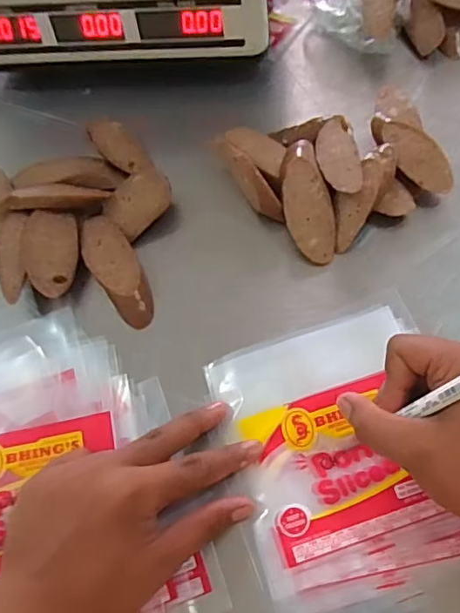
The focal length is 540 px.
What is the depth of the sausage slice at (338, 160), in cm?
46.1
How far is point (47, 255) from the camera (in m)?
0.433
